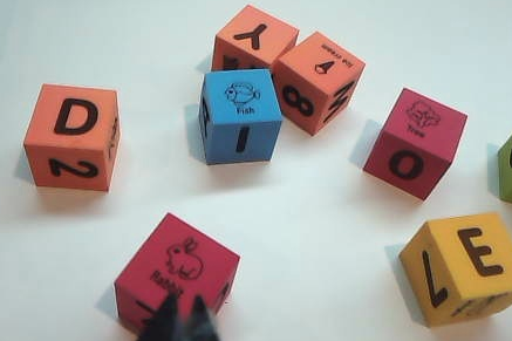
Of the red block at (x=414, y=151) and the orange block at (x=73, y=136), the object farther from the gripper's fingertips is the red block.
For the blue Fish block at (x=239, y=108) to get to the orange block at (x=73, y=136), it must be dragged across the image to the left.
